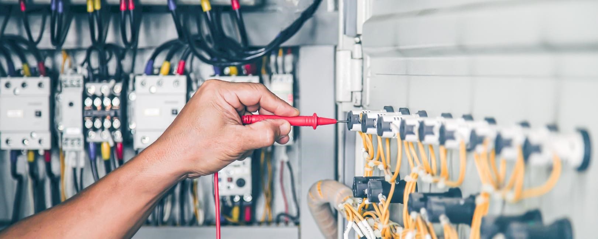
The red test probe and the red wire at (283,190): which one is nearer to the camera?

red test probe

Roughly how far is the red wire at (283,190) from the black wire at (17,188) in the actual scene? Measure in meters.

0.382

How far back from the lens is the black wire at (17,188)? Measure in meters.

0.905

